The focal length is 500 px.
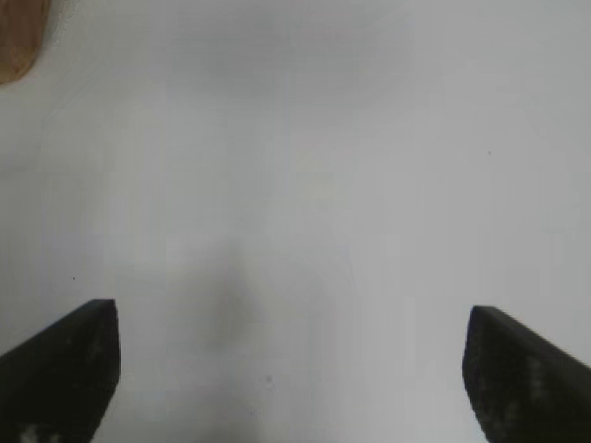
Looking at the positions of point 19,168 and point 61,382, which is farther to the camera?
point 19,168

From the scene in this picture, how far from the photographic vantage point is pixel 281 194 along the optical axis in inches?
12.45

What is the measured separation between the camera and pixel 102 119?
0.326 meters

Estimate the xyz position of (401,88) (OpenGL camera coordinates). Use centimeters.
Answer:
(7.0, 8.8, -33.2)

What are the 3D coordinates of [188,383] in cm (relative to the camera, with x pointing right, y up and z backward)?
(-6.1, -9.3, -29.3)

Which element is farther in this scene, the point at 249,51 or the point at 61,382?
the point at 249,51

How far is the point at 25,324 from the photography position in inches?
11.64

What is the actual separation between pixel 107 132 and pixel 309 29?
150 millimetres

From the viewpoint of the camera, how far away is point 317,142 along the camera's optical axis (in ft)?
1.073

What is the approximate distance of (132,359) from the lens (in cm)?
29.4

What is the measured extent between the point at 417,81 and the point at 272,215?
0.132 metres

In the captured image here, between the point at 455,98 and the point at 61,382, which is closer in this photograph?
the point at 61,382

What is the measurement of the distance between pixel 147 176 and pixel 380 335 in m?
0.173

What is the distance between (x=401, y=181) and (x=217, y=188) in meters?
0.116

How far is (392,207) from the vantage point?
12.45 inches

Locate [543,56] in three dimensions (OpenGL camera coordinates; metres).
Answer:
(0.166, 0.111, -0.338)

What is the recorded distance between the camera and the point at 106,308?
0.113 m

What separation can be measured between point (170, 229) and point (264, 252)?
6.0 cm

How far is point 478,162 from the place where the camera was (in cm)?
32.3

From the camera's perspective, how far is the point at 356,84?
13.11 inches

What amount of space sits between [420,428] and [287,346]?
0.088m
